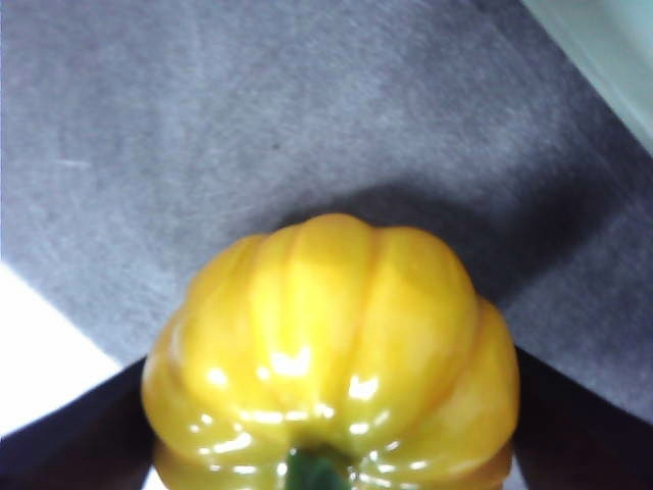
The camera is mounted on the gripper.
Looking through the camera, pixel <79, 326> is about 5.7 inches away.
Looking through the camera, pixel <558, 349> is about 5.1 inches away.
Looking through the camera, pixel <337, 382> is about 3.0 inches away.
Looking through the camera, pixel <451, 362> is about 3.2 inches away.
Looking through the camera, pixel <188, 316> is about 3.5 inches away.
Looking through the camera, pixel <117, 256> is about 5.4 inches away.
